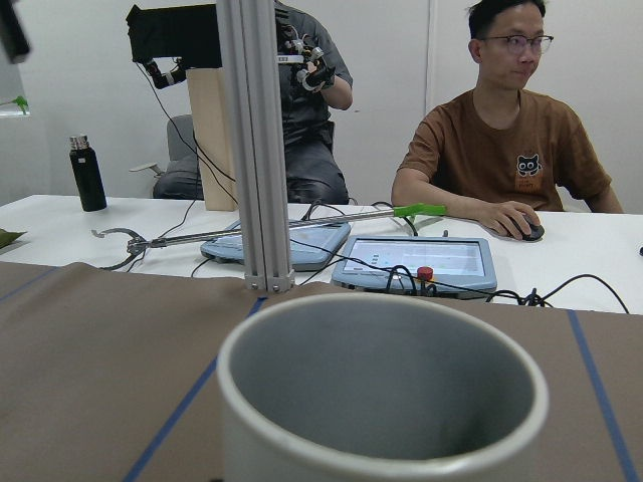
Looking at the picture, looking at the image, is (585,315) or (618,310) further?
(618,310)

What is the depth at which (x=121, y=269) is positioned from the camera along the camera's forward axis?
100.8 centimetres

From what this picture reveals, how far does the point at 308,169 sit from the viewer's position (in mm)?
1522

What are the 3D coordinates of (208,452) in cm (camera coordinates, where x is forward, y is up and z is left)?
(40.8, -18.7, 10.0)

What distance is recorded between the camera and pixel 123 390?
19.32 inches

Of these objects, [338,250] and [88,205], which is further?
[88,205]

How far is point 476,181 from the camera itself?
1412 mm

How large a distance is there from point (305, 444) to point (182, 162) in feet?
5.32

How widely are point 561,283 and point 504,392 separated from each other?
79.7 centimetres

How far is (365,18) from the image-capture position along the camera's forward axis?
2302mm

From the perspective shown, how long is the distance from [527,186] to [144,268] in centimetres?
109.4

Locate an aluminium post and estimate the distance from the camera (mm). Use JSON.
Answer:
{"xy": [256, 141], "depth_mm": 583}

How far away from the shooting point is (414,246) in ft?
3.23

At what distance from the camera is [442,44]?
226.9cm

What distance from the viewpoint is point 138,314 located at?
632 millimetres

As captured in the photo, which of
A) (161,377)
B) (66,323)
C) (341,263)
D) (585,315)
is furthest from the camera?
(341,263)

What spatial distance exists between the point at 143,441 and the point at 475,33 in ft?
4.26

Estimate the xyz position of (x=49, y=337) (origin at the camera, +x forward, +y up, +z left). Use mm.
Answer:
(591, -126, 348)
